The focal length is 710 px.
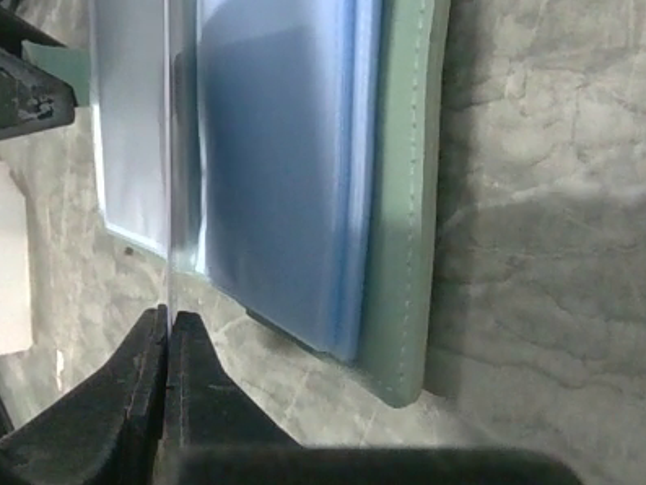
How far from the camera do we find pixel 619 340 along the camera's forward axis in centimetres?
10.5

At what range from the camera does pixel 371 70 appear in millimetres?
124

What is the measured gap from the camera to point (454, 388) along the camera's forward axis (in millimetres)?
131

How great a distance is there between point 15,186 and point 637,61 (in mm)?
358

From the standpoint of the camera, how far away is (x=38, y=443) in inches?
2.92

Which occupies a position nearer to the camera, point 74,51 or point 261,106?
point 261,106

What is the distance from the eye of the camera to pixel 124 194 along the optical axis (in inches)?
8.55

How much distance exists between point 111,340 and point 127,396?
0.207 m

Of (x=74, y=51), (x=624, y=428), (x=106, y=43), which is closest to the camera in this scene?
(x=624, y=428)

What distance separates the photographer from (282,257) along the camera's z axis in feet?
0.489

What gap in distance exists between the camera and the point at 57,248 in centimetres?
33.9

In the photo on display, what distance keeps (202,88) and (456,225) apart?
0.079 meters

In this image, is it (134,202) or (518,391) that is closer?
(518,391)

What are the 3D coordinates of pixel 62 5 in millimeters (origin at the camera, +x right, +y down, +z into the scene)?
(-109, -100, 282)

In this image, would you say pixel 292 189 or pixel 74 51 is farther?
pixel 74 51

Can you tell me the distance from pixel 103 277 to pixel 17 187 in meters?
0.135

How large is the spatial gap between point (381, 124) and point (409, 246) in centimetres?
2.2

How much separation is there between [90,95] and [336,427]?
5.53 inches

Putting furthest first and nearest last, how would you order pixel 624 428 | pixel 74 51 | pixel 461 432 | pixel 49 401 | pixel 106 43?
pixel 49 401, pixel 74 51, pixel 106 43, pixel 461 432, pixel 624 428

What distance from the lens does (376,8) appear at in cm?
12.1

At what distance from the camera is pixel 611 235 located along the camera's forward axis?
103mm

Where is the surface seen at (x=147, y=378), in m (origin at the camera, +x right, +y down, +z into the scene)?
(-0.025, 0.020, 0.099)

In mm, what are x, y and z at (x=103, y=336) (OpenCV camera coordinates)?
(-95, 41, 296)
